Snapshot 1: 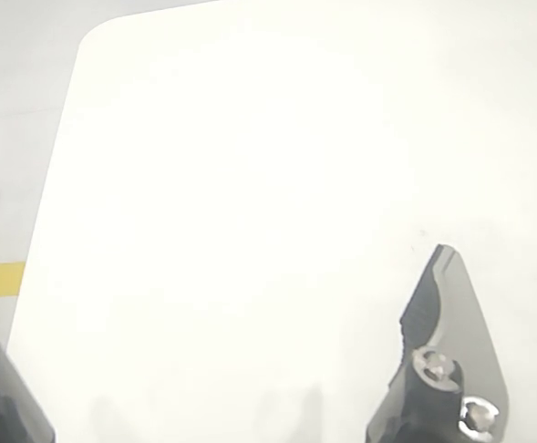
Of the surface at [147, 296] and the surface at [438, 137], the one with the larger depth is the surface at [438, 137].
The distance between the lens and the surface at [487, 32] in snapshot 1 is 46 cm.
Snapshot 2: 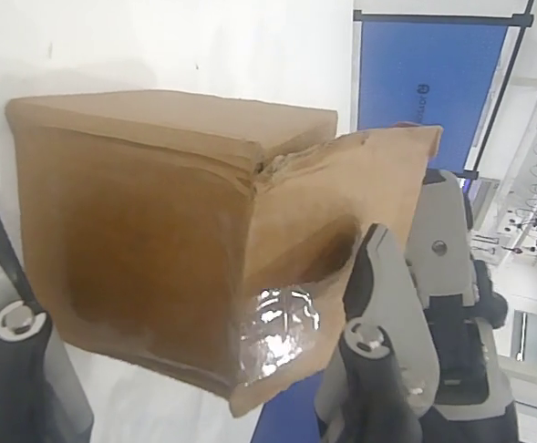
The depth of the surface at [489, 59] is 322 cm.
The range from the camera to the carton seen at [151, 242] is 11 cm.
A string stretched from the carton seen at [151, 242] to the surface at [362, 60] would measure 372 cm.
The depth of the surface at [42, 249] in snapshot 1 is 33 cm.
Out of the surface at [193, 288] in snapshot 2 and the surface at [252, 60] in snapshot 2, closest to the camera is the surface at [193, 288] in snapshot 2.
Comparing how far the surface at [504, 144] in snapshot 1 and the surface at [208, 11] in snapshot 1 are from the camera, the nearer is the surface at [504, 144] in snapshot 1.
